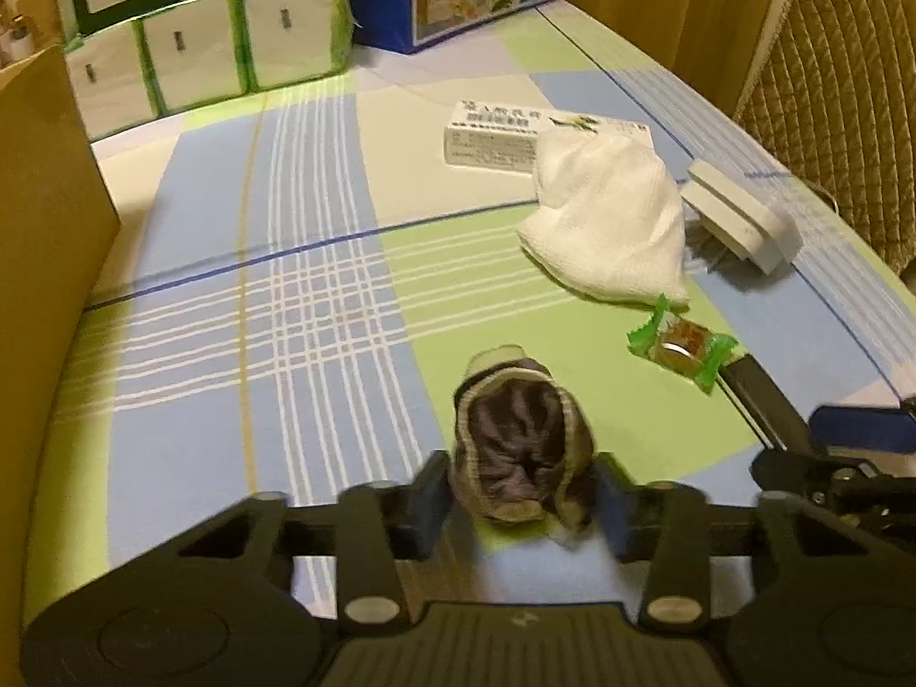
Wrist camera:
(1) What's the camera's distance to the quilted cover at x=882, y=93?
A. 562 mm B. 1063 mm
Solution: A
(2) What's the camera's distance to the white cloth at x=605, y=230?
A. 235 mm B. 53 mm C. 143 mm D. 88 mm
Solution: A
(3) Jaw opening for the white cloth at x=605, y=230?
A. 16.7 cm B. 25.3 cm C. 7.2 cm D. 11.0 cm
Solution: C
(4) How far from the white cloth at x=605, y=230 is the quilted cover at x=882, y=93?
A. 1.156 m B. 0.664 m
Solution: B
